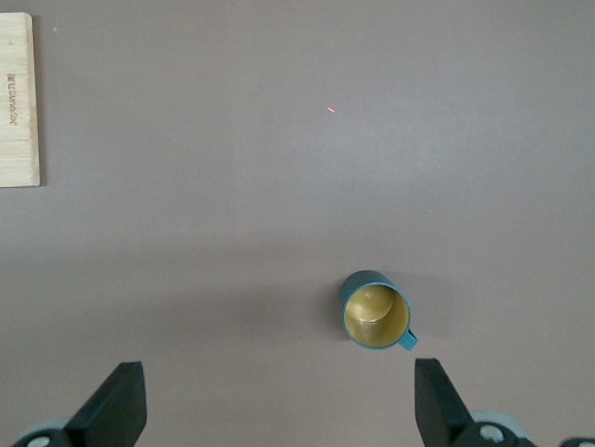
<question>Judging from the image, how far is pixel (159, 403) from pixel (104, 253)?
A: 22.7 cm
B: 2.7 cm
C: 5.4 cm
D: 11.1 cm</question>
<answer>A</answer>
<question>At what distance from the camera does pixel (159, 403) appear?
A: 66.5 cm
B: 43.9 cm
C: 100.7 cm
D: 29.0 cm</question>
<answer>A</answer>
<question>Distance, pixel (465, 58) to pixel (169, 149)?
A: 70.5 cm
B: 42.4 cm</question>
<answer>B</answer>
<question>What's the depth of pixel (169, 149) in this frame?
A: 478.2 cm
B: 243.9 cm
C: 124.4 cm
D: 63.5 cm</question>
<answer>D</answer>
